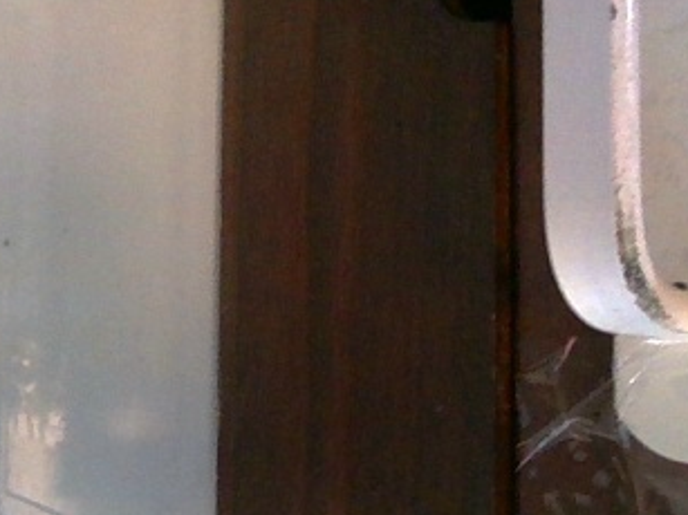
Compute the norm of the vector from pixel (462,395) to pixel (516,180). In centimetres, please. A rough figure will do. Use a full sentence.

A string stretched from pixel (462,395) to pixel (516,180) would measure 5 cm.

How far back from the lens is pixel (516,180)? In centimetres, please. A rough figure will do. Use a full sentence.

The camera sees pixel (516,180) at a depth of 19 cm.

Estimate the camera's range to pixel (621,164). In centimetres, please. A rough figure will do. Use a full sentence.

From where the picture was taken, pixel (621,164) is about 13 cm away.

how much behind pixel (373,63) is pixel (169,301)
In centimetres, please. A rough figure will do. Use a full sentence.

The depth of pixel (169,301) exceeds that of pixel (373,63) by 5 cm.

How far is pixel (373,63) away from pixel (402,36)? In centimetres, please. A rough figure will do. Use a full sentence.

Taking depth into account, pixel (373,63) and pixel (402,36) are 1 cm apart.

Tell me the distance from the camera to pixel (23,388). In centimetres, please. A rough figure will do. Use a full sentence.

Pixel (23,388) has a depth from the camera of 24 cm.

Quick one: depth of pixel (462,395)? In centimetres, please. A rough figure will do. Use a full sentence.

The estimated depth of pixel (462,395) from the camera is 19 cm.

